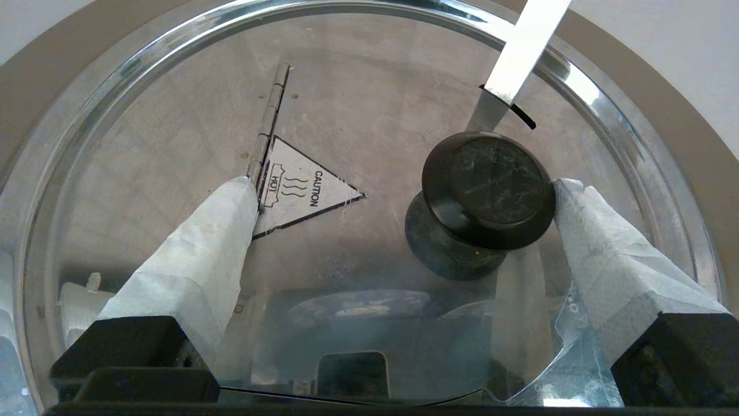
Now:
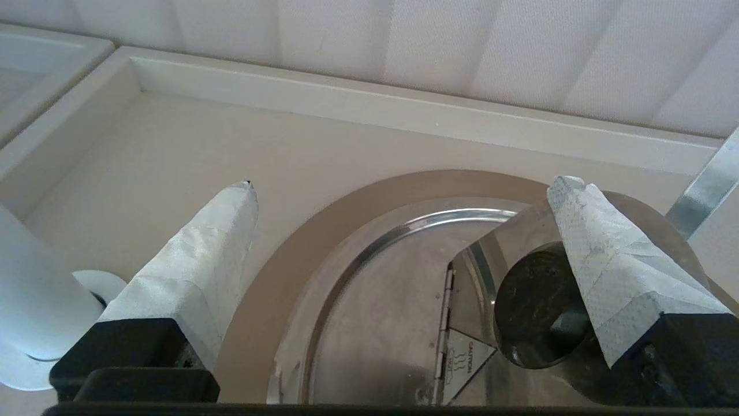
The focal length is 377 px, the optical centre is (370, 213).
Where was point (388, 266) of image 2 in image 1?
[195, 65]
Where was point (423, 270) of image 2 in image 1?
[246, 67]
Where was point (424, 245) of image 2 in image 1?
[250, 37]
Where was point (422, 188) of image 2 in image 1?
out of view
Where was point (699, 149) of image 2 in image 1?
out of view
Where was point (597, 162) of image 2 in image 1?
out of view
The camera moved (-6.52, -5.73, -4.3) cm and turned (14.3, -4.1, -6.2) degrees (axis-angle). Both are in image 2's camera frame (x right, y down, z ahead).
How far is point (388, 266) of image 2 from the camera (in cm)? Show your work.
Same point in image 1: (195, 65)
Lens distortion: small
Corrected for the turn = (195, 65) rotated by (-14.3, 4.1, 6.2) degrees = (247, 154)
Parallax in x = 247 − 388 = -141 px
Pixels from centre = 247 − 370 = -123 px
Depth = (focal length × move right − pixels from centre × move ahead) ÷ parallax = (377 × (-6.52) − (-123) × (-4.3)) ÷ (-141) = (-2458.04 − 528.9) ÷ (-141) = -2986.94 ÷ (-141) = 21.2 cm
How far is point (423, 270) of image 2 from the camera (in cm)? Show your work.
Same point in image 1: (246, 67)
Lens distortion: small
Corrected for the turn = (246, 67) rotated by (-14.3, 4.1, 6.2) degrees = (292, 159)
Parallax in x = 292 − 423 = -131 px
Pixels from centre = 292 − 370 = -78 px
Depth = (focal length × move right − pixels from centre × move ahead) ÷ parallax = (377 × (-6.52) − (-78) × (-4.3)) ÷ (-131) = (-2458.04 − 335.4) ÷ (-131) = -2793.44 ÷ (-131) = 21.3 cm
